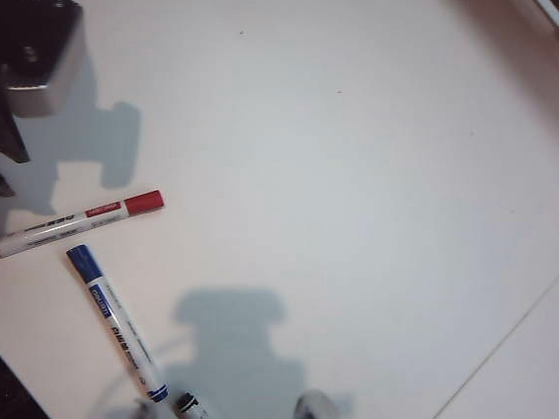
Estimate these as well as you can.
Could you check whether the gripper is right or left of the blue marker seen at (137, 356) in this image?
right
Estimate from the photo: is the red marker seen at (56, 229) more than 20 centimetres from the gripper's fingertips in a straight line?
Yep
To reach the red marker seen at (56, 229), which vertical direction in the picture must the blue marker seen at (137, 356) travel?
up
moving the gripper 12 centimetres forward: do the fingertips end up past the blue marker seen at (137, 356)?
Nope
